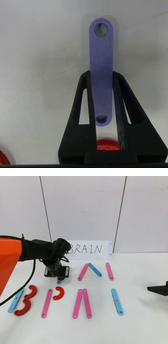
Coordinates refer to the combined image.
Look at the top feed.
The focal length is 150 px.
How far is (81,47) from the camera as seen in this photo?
120mm

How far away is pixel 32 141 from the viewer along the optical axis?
146mm

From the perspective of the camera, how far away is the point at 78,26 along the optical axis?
0.379ft

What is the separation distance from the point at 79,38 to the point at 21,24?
0.046 metres

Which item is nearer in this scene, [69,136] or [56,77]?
[69,136]

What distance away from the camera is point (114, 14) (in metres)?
0.112

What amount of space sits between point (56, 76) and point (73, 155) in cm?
7.4

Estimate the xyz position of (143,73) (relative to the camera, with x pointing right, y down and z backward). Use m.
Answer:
(0.049, -0.009, -0.122)

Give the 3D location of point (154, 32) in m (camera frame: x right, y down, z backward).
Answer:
(0.055, -0.040, -0.113)

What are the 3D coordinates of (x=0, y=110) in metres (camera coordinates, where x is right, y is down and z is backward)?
(-0.075, 0.024, -0.139)

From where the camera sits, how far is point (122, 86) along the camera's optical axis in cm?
10.6

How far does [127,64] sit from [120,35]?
24 mm

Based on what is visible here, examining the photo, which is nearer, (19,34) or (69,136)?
(69,136)

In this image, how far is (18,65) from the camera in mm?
127

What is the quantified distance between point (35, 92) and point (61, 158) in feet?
0.257

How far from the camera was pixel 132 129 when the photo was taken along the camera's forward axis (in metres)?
0.074

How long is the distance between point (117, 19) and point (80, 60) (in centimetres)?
4.2

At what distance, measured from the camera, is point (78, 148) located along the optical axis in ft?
0.223

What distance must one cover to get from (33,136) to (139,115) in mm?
105

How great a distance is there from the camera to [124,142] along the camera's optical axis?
0.243 feet

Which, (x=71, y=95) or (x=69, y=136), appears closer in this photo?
(x=69, y=136)
